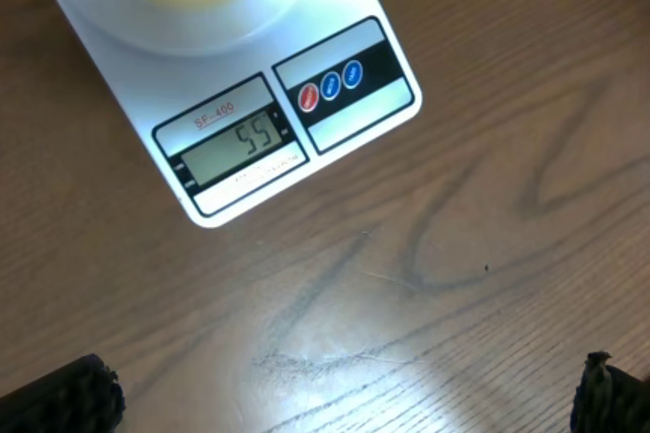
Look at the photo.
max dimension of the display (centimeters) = 5
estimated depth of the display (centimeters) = 27
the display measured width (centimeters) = 2
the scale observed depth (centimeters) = 27
